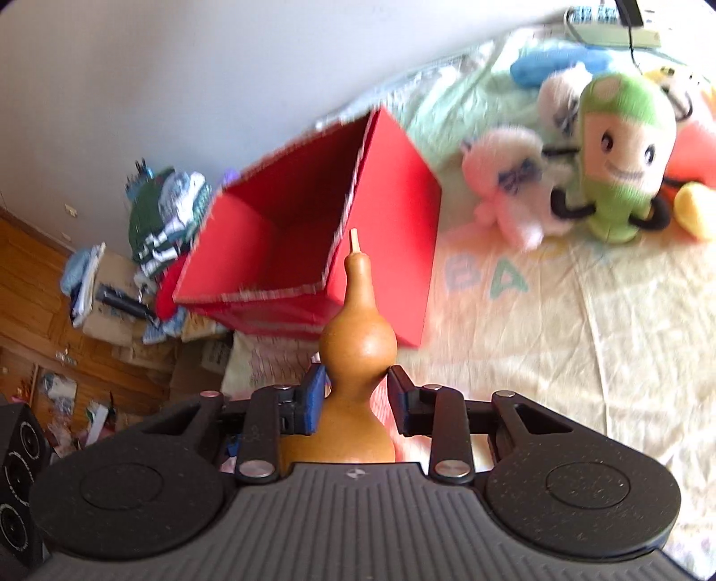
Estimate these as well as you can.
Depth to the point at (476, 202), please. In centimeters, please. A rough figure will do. 33
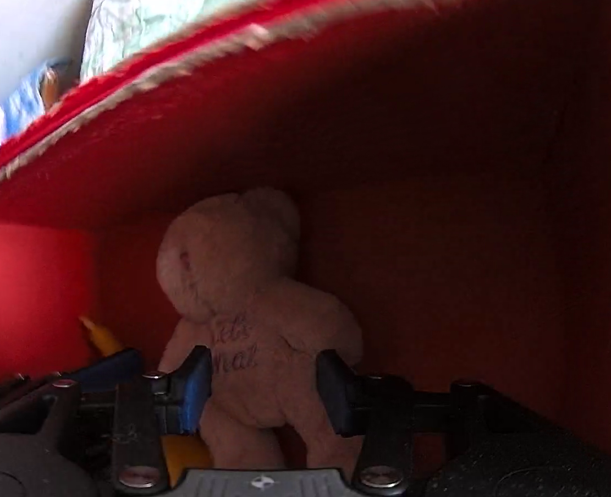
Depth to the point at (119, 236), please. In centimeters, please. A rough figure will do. 26
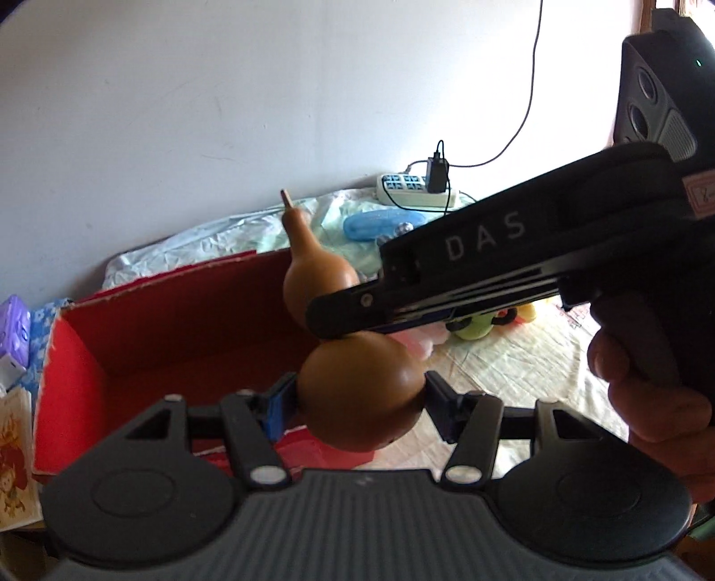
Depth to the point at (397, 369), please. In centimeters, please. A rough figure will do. 12
